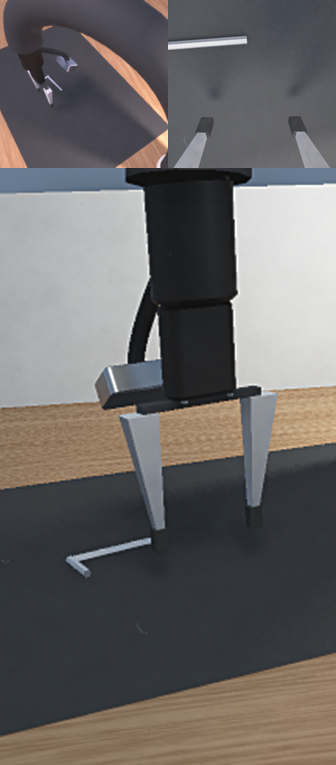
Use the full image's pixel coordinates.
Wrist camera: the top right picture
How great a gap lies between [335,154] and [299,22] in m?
0.197

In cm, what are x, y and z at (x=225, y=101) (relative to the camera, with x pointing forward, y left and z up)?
(13.7, 2.7, -1.8)

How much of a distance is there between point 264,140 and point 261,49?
0.118 metres

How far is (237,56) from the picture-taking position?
112 millimetres

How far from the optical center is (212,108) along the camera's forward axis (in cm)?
14.1

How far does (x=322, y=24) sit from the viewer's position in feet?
0.334

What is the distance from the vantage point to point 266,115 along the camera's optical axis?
0.149 m

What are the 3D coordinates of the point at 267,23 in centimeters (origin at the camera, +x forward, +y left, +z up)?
(10.0, -1.1, 4.4)

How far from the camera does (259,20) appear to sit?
0.323 feet

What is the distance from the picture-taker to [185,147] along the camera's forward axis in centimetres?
17.4

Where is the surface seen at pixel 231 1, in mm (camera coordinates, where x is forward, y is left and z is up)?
(92, 14, 56)

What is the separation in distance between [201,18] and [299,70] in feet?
0.293

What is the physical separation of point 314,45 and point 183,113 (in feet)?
0.464

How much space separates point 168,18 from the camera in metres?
0.095

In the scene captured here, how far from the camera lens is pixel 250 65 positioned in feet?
0.384

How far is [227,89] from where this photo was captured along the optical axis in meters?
0.129

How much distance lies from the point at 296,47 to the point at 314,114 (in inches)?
3.27
